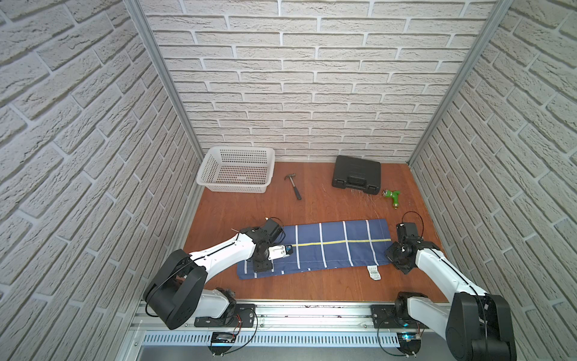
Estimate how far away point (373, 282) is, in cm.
83.3
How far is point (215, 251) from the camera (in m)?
0.510
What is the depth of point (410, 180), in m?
1.160
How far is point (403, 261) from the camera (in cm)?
72.9
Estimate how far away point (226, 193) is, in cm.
109.0
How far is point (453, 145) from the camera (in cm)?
93.7
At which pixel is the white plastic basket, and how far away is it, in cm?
(229, 168), 119.0 cm
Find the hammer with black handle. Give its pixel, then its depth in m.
(291, 176), 1.150 m
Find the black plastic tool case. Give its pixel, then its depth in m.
(351, 173), 1.114 m
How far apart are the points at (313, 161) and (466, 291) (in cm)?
92.1
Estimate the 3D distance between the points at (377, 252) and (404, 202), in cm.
31.9
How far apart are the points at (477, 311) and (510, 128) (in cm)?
59.2
